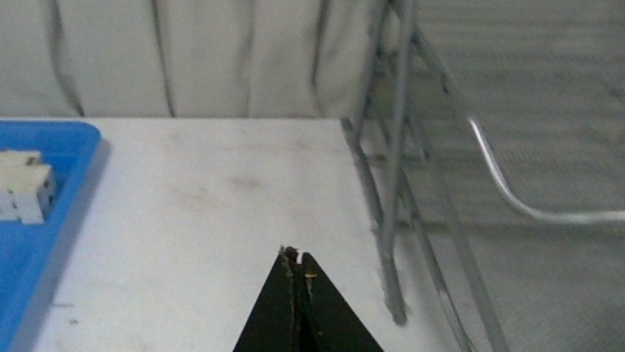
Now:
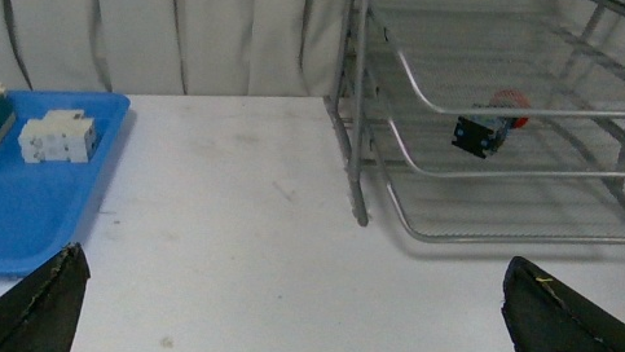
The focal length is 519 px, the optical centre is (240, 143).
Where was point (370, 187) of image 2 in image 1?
[406, 260]
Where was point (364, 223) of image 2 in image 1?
[401, 320]
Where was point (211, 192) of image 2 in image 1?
[199, 269]
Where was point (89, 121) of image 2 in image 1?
[45, 168]
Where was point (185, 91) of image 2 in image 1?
[172, 113]
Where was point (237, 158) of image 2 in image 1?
[234, 213]
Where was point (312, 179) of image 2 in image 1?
[330, 245]
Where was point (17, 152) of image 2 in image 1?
out of view
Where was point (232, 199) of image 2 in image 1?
[226, 281]
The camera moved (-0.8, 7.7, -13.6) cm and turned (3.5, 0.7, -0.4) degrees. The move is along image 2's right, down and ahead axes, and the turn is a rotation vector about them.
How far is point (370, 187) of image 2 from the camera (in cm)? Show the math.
Match in image 1: (406, 260)
Lens distortion: small
Corrected for the turn = (406, 260) rotated by (-3.5, -0.7, 0.4) degrees = (401, 294)
Shift in y = 294 - 187 = 107 px
Pixels from centre = 294 - 143 = 151 px
Depth = (focal length · move down - pixels from centre · move ahead) / shift = (519 · 7.7 - 151 · (-13.6)) / 107 = (3996.3 - (-2053.6)) / 107 = 6049.9 / 107 = 56.5 cm
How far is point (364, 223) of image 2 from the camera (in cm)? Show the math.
Match in image 1: (401, 320)
Lens distortion: small
Corrected for the turn = (401, 320) rotated by (-3.5, -0.7, 0.4) degrees = (396, 357)
Shift in y = 357 - 223 = 134 px
Pixels from centre = 357 - 143 = 214 px
Depth = (focal length · move down - pixels from centre · move ahead) / shift = (519 · 7.7 - 214 · (-13.6)) / 134 = (3996.3 - (-2910.4)) / 134 = 6906.7 / 134 = 51.5 cm
